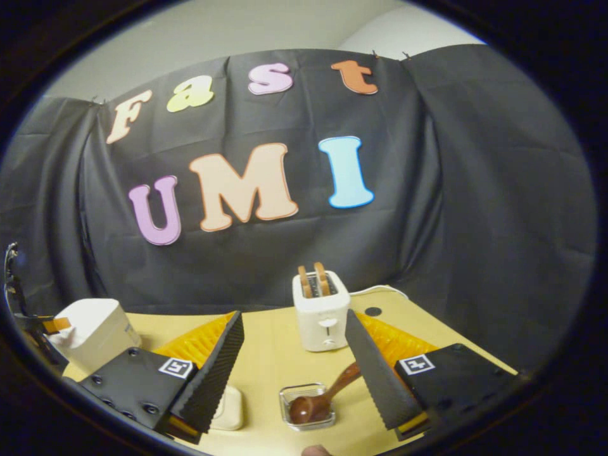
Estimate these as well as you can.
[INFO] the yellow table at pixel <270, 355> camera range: 42.2 centimetres
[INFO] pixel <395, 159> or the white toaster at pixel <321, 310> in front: the white toaster at pixel <321, 310>
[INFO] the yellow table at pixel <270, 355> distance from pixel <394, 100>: 128.6 centimetres
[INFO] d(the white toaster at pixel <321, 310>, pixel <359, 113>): 88.4 centimetres
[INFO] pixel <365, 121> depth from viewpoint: 75.6 centimetres
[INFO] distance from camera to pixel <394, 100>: 76.4 centimetres
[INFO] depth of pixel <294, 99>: 72.1 centimetres
